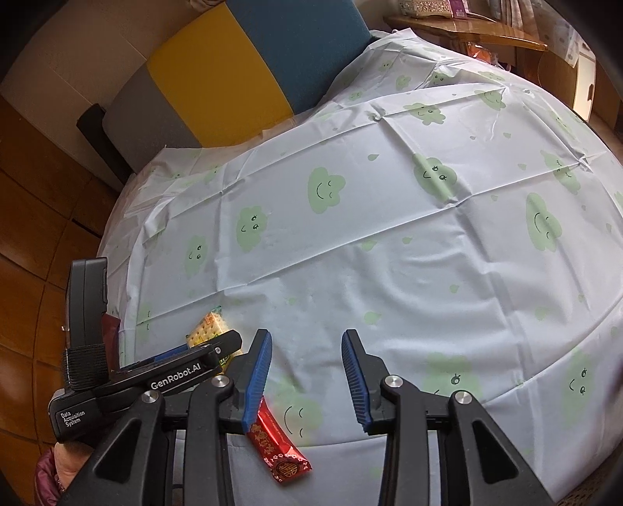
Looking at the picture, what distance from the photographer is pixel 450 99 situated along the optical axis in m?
0.23

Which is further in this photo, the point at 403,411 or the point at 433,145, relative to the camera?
the point at 433,145

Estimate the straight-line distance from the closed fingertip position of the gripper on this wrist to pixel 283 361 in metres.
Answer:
0.08

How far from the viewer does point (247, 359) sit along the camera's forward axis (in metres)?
0.09

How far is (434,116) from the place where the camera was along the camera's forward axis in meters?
0.23

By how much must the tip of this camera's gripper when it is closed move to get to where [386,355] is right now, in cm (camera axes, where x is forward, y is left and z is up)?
(3.8, -6.0, -2.7)

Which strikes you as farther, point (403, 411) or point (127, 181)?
point (127, 181)

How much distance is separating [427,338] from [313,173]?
8.80 inches

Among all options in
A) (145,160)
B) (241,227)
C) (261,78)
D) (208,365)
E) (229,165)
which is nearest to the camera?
(208,365)

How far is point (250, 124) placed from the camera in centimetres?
74.6

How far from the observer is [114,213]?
707 mm

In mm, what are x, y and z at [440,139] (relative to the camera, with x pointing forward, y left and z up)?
(218, -159, 156)

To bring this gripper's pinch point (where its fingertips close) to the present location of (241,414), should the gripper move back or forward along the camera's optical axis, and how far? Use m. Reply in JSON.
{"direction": "back", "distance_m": 0.065}

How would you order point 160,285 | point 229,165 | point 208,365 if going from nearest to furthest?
1. point 208,365
2. point 160,285
3. point 229,165

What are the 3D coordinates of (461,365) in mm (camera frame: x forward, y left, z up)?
(139, -114, -68)

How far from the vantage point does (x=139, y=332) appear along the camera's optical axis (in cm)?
29.8

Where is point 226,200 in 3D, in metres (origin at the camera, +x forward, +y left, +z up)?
(0.325, 0.117, 0.104)

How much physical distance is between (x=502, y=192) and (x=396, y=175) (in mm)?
117

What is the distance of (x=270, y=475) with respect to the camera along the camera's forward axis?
0.501 feet

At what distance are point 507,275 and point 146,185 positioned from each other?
820mm

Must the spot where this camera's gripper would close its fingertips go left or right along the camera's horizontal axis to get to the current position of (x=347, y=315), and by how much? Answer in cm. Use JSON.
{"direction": "right", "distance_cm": 3.3}

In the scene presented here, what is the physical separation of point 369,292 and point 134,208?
0.64 meters

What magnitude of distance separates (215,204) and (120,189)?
1.46m

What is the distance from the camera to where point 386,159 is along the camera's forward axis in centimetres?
23.9

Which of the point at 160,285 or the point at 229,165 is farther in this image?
the point at 229,165

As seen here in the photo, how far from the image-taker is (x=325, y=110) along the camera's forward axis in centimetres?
54.4

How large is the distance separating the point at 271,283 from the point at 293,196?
0.356ft
